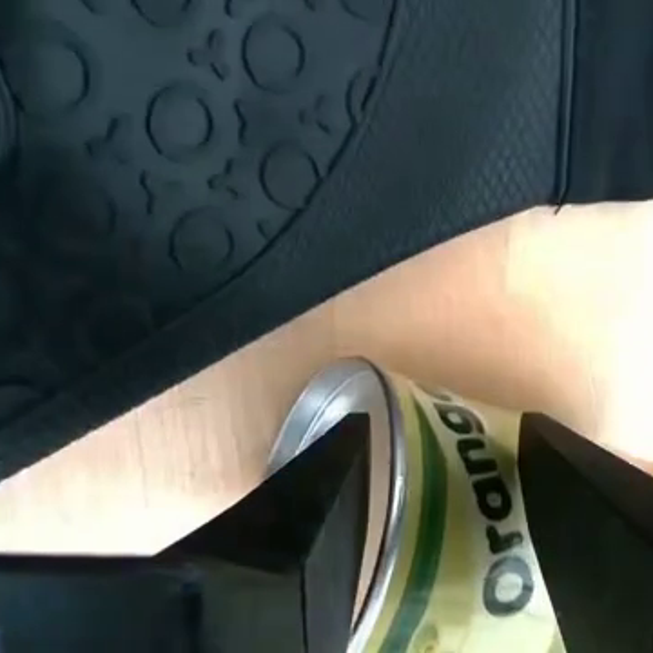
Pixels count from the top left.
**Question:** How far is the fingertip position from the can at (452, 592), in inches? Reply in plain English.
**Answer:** The can at (452, 592) sits 1.1 inches from the gripper's fingertips.

